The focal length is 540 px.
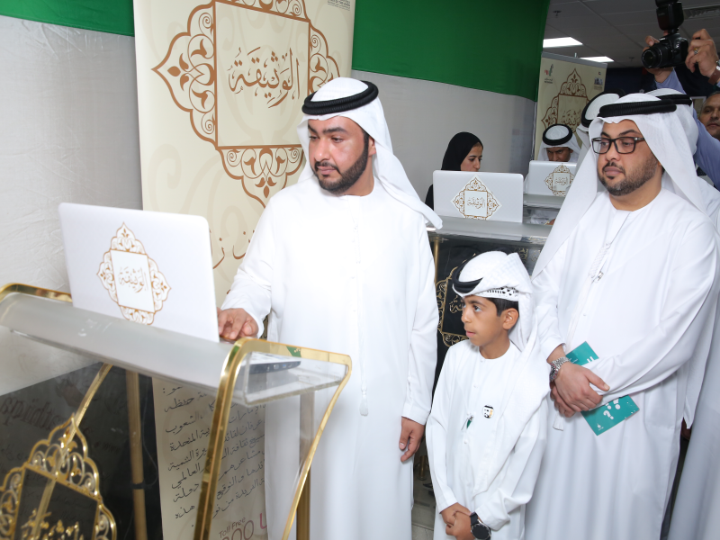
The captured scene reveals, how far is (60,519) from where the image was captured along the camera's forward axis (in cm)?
101

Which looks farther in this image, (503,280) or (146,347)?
(503,280)

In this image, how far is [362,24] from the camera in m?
3.27

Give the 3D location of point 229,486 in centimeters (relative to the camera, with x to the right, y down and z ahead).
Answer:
(-32, 53, 133)

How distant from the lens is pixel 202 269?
855mm

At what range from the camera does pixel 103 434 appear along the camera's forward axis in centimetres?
105

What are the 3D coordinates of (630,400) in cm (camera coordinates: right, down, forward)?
(87, 42, 174)

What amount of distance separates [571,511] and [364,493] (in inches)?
28.8

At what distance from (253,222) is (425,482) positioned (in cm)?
155

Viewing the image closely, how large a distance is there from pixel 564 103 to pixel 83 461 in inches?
271

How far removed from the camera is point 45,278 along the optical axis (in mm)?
1644

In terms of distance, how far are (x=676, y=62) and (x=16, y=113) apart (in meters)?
2.66

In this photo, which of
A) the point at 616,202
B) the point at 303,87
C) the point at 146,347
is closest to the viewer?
the point at 146,347

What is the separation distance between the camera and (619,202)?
187 cm

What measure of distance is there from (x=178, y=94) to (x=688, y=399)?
2.06 meters

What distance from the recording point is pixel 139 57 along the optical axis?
1.63 meters

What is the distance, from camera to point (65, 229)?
3.40 ft

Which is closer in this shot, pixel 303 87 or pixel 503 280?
pixel 503 280

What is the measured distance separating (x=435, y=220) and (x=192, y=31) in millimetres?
1026

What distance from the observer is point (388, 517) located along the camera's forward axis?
178 centimetres

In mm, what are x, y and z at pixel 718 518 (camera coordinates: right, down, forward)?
(1226, 851, 1844)

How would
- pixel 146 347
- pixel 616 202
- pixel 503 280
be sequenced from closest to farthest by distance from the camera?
1. pixel 146 347
2. pixel 503 280
3. pixel 616 202

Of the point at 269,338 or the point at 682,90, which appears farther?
the point at 682,90
